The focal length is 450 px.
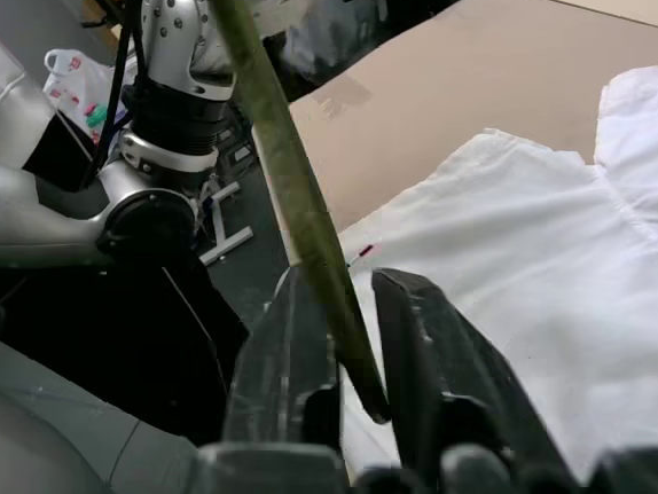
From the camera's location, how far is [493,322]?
28.1 cm

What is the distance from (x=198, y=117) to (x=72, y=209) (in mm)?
105

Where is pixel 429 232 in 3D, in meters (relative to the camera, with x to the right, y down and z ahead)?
(0.079, -0.012, 0.359)

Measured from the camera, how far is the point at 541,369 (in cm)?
24.8

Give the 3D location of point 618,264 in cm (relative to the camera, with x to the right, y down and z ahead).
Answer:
(17.0, 1.0, 26.6)

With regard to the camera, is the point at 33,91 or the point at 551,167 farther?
the point at 33,91

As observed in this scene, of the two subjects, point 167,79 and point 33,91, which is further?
point 33,91

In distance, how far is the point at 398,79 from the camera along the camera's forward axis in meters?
0.57

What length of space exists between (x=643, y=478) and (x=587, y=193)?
0.30m

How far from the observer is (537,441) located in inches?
2.41

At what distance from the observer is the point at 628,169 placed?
30.8 centimetres

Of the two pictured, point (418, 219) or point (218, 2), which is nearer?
point (218, 2)

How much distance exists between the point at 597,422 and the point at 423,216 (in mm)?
197

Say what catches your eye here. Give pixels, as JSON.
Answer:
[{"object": "wire", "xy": [280, 144]}]

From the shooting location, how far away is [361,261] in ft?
1.22

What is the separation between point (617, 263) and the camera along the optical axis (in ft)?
0.88

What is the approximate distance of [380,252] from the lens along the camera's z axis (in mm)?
368

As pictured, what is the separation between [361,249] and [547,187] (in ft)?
0.49
